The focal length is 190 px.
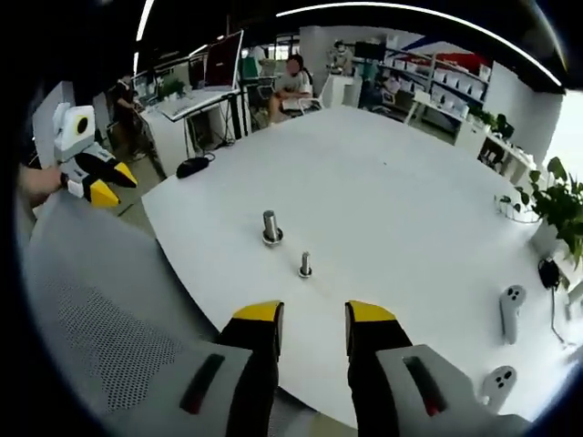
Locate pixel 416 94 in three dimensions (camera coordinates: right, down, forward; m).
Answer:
(1.620, -1.822, 2.032)

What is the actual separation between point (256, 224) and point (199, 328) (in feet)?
0.726

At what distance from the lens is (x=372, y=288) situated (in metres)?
0.279

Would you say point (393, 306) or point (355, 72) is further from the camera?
point (355, 72)

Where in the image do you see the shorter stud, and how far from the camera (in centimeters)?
[304,265], 26.6 centimeters

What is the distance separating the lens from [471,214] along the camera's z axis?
1.336 ft

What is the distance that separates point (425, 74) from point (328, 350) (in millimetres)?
5955

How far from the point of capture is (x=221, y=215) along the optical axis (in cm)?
38.3

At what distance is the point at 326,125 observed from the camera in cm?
77.3

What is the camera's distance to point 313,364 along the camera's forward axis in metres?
0.199

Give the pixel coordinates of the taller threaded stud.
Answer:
(271, 227)

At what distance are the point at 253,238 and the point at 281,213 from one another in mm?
80

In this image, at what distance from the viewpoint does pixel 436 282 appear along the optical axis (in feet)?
0.907

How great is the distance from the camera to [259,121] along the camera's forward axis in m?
2.998

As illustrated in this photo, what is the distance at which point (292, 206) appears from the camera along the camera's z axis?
1.328 feet

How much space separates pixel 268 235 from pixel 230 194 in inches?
7.20

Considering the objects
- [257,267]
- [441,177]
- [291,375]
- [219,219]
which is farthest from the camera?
[441,177]

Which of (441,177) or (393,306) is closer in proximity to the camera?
(393,306)

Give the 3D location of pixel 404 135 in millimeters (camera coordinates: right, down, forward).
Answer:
(477, -403, 779)
